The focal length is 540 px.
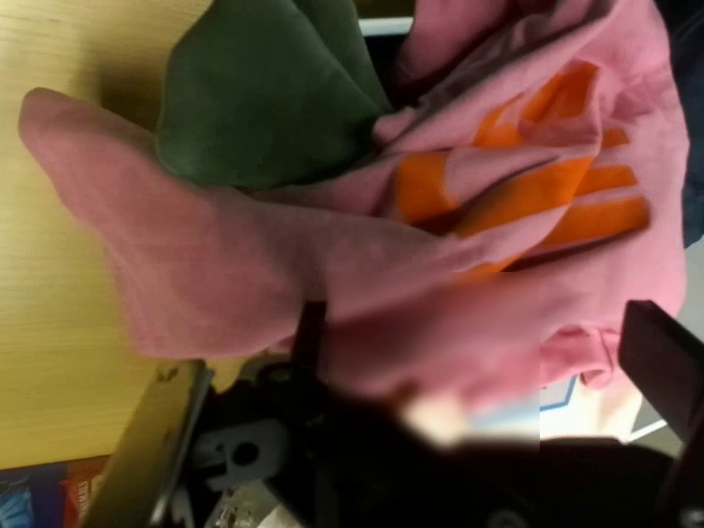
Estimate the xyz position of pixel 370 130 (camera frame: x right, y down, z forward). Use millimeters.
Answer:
(7, -48, 191)

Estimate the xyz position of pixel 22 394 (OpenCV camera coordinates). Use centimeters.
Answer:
(-21.5, 8.6, 36.6)

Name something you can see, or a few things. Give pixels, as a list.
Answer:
- peach shirt (617, 404)

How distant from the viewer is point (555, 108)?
0.634ft

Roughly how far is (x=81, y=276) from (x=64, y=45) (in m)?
0.136

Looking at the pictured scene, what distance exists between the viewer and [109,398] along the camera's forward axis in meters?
0.390

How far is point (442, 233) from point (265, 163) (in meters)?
0.067

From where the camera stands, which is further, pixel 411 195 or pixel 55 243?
pixel 55 243

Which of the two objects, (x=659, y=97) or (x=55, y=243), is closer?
(x=659, y=97)

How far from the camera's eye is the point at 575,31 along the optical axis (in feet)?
0.602

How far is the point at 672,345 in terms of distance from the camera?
0.409 ft

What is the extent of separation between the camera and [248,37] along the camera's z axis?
175 mm

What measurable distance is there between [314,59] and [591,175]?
4.11 inches

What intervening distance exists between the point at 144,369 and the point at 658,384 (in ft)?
1.136

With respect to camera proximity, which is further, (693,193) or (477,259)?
(693,193)

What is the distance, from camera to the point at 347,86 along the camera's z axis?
187mm

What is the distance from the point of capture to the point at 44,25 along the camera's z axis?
0.979ft

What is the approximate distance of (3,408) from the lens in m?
0.364
